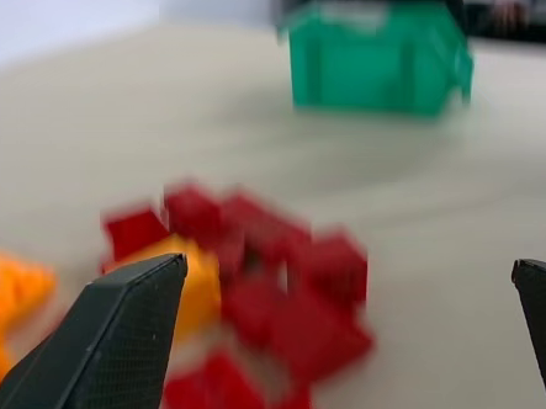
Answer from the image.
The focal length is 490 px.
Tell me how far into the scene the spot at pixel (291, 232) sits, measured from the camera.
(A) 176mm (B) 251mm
(B)
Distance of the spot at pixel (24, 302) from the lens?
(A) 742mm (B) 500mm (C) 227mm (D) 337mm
(C)
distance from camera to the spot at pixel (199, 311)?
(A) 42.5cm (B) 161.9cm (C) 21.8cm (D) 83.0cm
(C)
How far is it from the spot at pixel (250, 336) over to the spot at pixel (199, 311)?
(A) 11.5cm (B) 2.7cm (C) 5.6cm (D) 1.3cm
(B)
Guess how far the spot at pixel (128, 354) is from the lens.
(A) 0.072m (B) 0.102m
(A)
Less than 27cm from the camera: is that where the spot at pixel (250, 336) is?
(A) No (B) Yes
(B)
